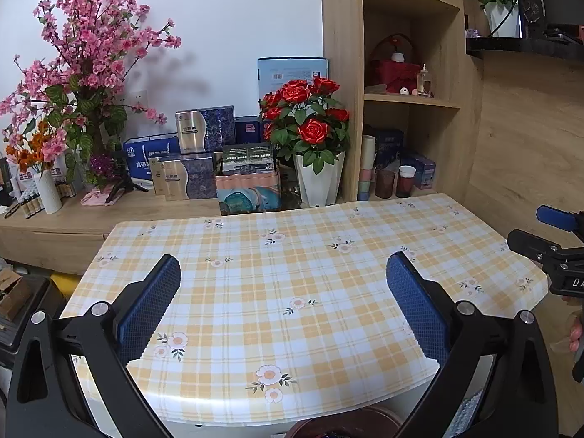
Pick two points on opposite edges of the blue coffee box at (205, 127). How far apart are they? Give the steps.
Actual size ≈ 16.0 cm
Edge pixels: (203, 108), (208, 152)
Apparent size = √((208 - 203)² + (152 - 108)²) = 44 px
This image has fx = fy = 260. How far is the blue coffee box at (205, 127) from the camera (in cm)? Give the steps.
Depth = focal length · actual size / apparent size = 260 · 16.0 / 44 = 94.5 cm
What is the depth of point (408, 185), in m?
0.872
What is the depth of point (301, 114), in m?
0.675
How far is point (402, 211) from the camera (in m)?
0.763
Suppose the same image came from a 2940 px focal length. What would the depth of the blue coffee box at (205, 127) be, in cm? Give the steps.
Depth = focal length · actual size / apparent size = 2940 · 16.0 / 44 = 1069.1 cm
